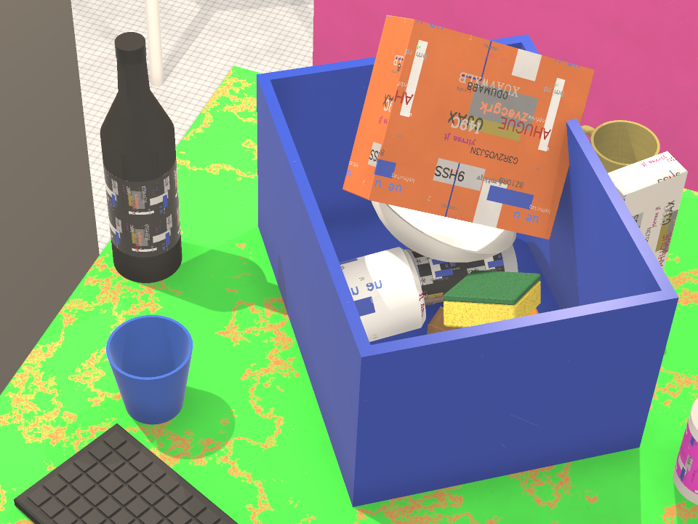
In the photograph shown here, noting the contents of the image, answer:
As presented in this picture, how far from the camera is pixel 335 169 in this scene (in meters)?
1.762

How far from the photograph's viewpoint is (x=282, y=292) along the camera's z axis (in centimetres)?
172.5

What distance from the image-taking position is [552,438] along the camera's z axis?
5.089 ft

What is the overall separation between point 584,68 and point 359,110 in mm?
250

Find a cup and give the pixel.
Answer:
[148, 358]

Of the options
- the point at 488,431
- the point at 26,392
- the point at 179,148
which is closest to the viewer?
the point at 488,431

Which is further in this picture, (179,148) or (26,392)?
(179,148)

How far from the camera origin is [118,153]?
161.1 centimetres

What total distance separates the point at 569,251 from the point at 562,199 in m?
0.055

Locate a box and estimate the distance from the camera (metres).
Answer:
(466, 128), 1.570 metres

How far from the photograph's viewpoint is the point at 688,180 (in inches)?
88.92

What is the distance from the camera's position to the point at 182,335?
1.589 m

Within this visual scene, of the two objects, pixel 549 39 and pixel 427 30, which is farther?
pixel 549 39

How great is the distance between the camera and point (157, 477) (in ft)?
5.047

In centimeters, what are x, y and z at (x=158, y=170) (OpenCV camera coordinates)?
(-19.6, -9.4, 163.4)

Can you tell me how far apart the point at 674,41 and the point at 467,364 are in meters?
0.844

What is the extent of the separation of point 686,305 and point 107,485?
660 millimetres

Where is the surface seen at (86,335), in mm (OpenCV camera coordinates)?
(-277, 78, 1685)

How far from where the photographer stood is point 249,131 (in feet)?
6.313
